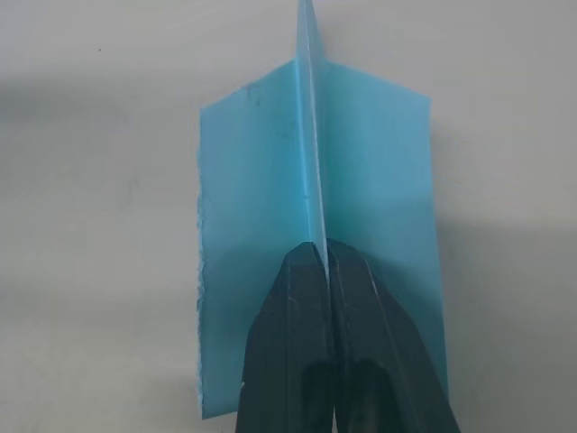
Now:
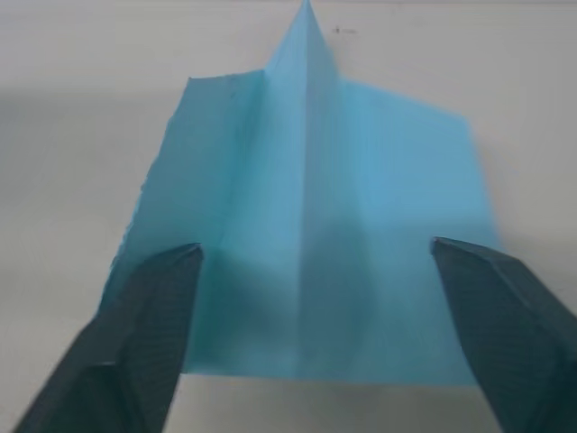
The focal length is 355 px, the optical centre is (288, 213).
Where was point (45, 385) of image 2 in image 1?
on the gripper
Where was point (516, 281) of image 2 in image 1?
on the gripper
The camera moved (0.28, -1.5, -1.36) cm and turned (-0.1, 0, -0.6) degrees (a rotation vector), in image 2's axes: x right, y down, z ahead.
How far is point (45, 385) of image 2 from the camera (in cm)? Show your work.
Same point in image 1: it moves with the camera, so can't triangulate
Estimated depth ≈ 5.6 cm
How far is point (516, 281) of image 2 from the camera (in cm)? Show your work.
Same point in image 1: it moves with the camera, so can't triangulate
Estimated depth ≈ 6.9 cm
